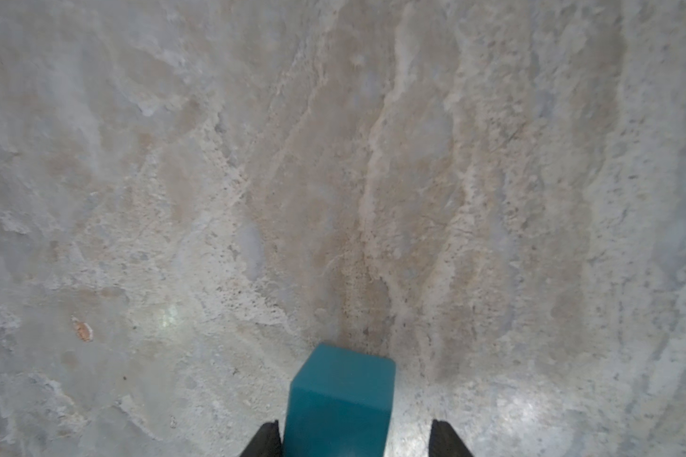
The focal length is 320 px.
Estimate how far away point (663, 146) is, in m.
0.093
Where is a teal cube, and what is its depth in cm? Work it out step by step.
Pixel: (342, 386)
Endpoints: (287, 412), (387, 430)
Size in the image = sqrt((387 - 287)^2 + (430 - 412)^2) = 102 px
Actual size ≈ 2.8 cm
Depth = focal length * actual size / size in the image = 320 * 2.8 / 102 = 8.8 cm
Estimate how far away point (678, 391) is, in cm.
10.0
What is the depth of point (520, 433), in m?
0.111
